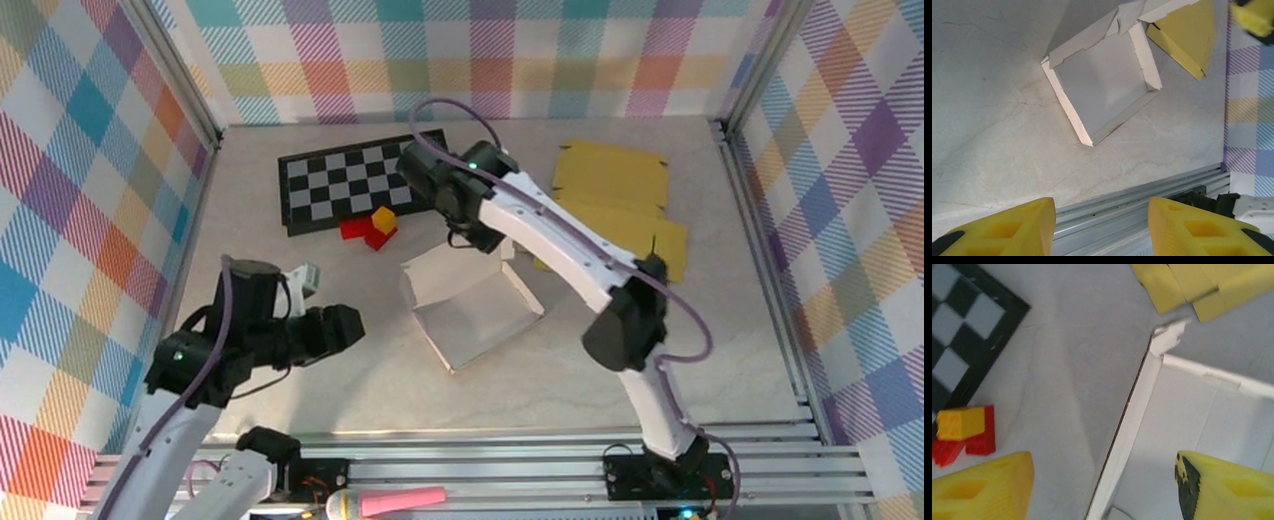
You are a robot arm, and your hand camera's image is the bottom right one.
Prompt: Aligning with the box at pixel (1202,266). Lateral correction? Vertical correction? In millimetres, please. Return JSON. Use signs: + is left and up.
Response: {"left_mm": -103, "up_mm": 60}

Prompt: how far ahead along the gripper direction is the box at pixel (1202,266)
In millimetres, please. Return JSON.
Response: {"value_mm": 204}

